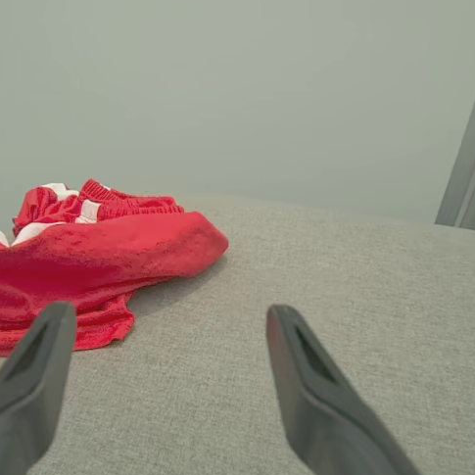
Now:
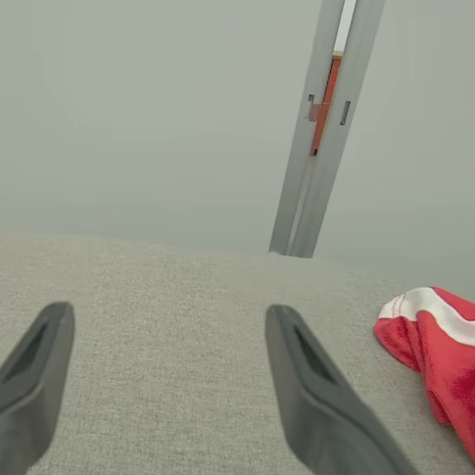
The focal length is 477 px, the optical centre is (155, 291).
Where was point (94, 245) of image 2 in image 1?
[269, 202]
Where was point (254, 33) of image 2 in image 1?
[437, 6]
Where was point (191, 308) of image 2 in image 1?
[369, 256]
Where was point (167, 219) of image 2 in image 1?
[325, 195]
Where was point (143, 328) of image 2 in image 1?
[324, 267]
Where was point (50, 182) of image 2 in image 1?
[214, 156]
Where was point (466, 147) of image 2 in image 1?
out of view
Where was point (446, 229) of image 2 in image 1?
out of view
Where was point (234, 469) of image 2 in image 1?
[419, 379]
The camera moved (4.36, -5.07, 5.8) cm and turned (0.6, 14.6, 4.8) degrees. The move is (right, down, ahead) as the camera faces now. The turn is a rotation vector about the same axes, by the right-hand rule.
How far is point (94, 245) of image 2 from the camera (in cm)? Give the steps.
Match in image 1: (269, 202)
Lens distortion: small
With the camera's turn undone = (269, 202) rotated by (-0.6, -14.6, -4.8) degrees = (138, 205)
Disparity in x = 138 − 94 = 44 px
Pixels from centre = 138 − 155 = -17 px
Depth = (focal length × move right − pixels from centre × move ahead) / disparity = (477 × 4.36 − (-17) × 5.8) / 44 = (2079.72 − (-98.6)) / 44 = 2178.32 / 44 = 49.5 cm
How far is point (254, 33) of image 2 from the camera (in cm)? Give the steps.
Match in image 1: (437, 6)
Lens distortion: too large to triangulate
Depth by eye ≈ 68.9 cm
